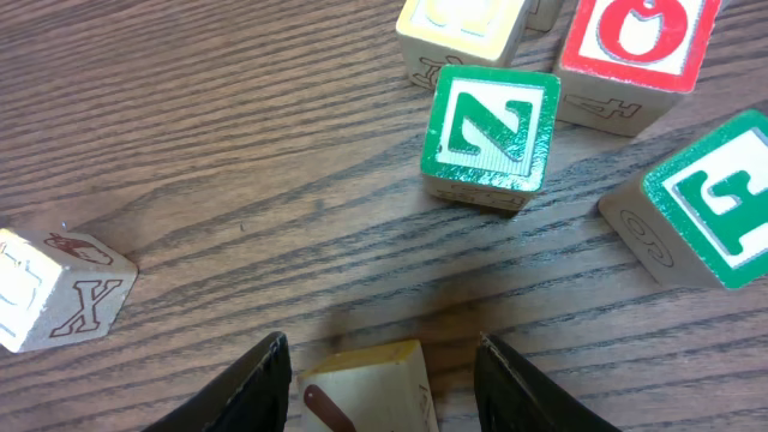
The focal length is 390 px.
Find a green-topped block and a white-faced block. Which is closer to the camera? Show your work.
Green-topped block: pixel (495, 109), depth ≈ 9.6 cm
White-faced block: pixel (67, 280), depth ≈ 12.1 cm
Comparison: 9.6 < 12.1
Closer: green-topped block
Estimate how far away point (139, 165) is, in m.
0.154
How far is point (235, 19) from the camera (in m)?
0.155
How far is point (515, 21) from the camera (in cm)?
9.9
